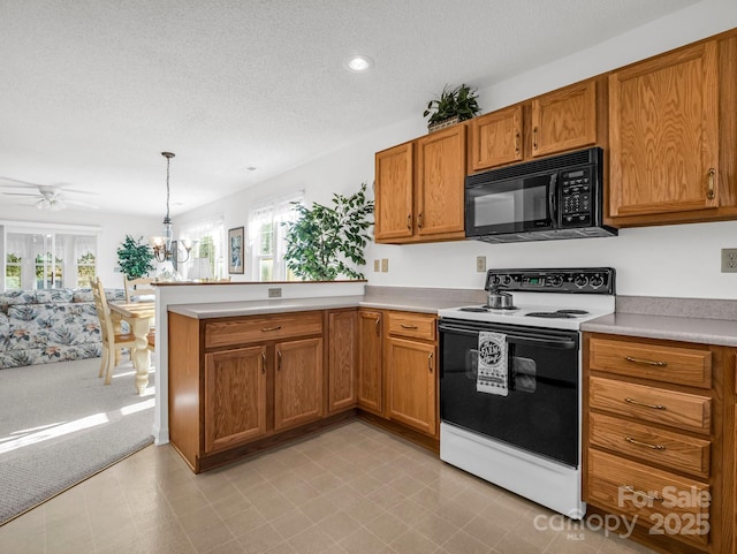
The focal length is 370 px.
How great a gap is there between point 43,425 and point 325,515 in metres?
2.49

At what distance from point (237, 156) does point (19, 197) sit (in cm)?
512

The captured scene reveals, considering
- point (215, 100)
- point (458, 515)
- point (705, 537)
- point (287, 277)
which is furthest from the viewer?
point (287, 277)

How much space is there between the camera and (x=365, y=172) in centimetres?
372

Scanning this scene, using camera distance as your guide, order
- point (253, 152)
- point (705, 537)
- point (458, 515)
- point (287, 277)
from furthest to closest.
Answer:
point (287, 277), point (253, 152), point (458, 515), point (705, 537)

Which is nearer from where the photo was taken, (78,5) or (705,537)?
(705,537)

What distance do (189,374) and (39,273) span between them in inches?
311

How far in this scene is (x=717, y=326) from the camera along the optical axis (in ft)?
5.18

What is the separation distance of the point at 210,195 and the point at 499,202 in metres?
5.60

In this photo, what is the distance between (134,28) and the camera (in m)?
2.06

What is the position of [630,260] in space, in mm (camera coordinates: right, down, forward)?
(1465, -90, 2068)

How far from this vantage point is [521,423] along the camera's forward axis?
6.11 ft

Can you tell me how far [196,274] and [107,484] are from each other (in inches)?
60.0

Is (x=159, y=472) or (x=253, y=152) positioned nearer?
(x=159, y=472)

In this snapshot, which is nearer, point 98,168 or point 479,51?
point 479,51

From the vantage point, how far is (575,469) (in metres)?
1.69

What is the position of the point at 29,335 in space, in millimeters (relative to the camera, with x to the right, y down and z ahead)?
(-3985, 690, 4348)

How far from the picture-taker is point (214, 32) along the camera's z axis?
2111 millimetres

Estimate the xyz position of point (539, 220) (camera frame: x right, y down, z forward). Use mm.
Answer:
(958, -316, 2072)

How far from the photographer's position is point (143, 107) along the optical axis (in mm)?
3072

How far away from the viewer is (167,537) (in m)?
1.62

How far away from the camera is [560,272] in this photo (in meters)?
2.28

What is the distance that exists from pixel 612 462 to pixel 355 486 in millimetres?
1249
